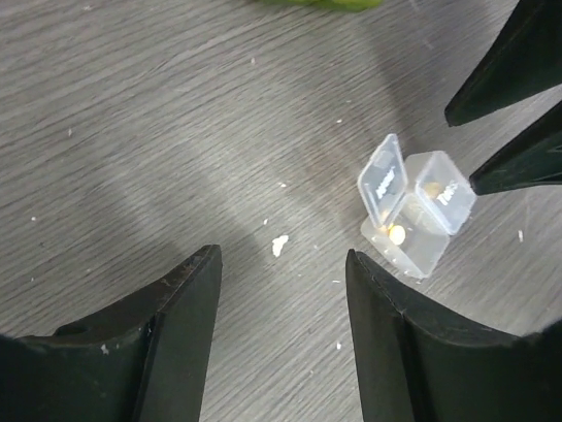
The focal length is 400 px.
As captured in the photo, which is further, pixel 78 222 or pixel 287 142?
pixel 287 142

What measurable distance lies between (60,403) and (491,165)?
182 millimetres

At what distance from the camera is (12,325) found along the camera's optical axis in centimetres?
13.9

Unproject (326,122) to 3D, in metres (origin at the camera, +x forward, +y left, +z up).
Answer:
(0.195, -0.022, 0.043)

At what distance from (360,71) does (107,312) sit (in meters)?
0.167

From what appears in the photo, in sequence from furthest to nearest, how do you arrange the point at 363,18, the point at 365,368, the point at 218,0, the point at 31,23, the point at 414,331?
the point at 363,18
the point at 218,0
the point at 31,23
the point at 365,368
the point at 414,331

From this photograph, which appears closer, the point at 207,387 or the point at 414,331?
the point at 414,331

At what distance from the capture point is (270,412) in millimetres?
187

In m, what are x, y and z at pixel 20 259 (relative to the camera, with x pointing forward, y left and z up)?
(0.140, 0.090, -0.017)

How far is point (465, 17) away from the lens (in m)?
0.238

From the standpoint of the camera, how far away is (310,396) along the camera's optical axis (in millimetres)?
197

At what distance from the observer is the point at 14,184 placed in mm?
138

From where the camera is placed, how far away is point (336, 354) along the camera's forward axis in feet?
0.665

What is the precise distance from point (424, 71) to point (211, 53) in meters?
0.123

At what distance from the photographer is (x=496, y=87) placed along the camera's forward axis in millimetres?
189

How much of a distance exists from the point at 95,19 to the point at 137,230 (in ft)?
0.260

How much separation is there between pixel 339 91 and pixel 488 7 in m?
0.131

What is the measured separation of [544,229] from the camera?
0.284 meters

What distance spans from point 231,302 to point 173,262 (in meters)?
0.031

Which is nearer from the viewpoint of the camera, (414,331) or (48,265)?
(414,331)

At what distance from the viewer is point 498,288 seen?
0.857 feet

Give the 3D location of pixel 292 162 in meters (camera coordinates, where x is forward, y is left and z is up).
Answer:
(0.187, -0.005, 0.022)

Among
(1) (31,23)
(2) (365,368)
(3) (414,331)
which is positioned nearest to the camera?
(3) (414,331)
